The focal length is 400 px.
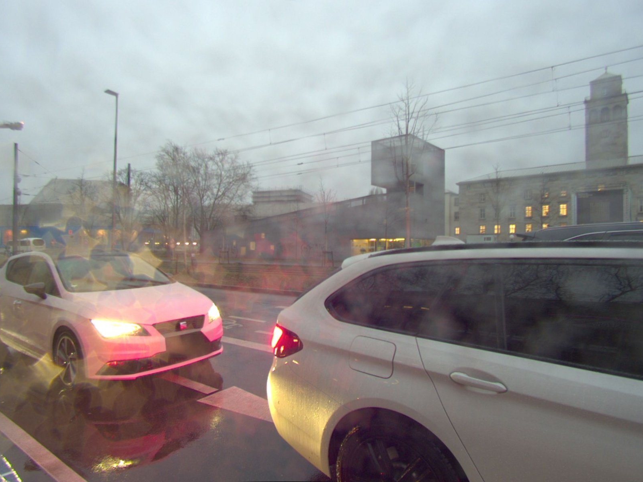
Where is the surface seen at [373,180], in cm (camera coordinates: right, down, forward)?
(585, -668, 4582)

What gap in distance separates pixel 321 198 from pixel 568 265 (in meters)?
24.2

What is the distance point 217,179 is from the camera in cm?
7572

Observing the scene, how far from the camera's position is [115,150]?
18.8 metres

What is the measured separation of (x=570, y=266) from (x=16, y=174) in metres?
40.6

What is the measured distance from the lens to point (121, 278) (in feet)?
19.6

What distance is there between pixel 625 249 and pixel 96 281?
6.04 meters

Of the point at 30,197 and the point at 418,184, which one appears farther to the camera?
the point at 418,184

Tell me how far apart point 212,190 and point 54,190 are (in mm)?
38284

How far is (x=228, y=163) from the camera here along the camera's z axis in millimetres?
78378

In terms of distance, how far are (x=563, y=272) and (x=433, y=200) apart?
4745 centimetres

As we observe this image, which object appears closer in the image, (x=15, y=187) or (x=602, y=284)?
(x=602, y=284)

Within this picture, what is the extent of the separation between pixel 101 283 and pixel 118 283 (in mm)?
270

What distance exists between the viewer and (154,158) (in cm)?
7428

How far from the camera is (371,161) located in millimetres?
45857

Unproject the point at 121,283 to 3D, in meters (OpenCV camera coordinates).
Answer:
(-3.07, 0.63, 5.93)

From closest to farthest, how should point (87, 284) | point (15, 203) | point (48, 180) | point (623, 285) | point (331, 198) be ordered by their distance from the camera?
point (623, 285)
point (87, 284)
point (331, 198)
point (15, 203)
point (48, 180)

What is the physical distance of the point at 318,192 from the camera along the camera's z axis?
25889mm

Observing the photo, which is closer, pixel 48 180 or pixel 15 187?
pixel 15 187

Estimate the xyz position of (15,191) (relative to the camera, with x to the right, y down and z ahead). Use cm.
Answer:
(-2563, -402, 3183)

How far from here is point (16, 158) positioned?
31.9m

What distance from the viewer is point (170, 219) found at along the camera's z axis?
5880 cm

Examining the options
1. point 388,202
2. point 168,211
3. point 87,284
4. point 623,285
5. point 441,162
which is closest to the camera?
point 623,285
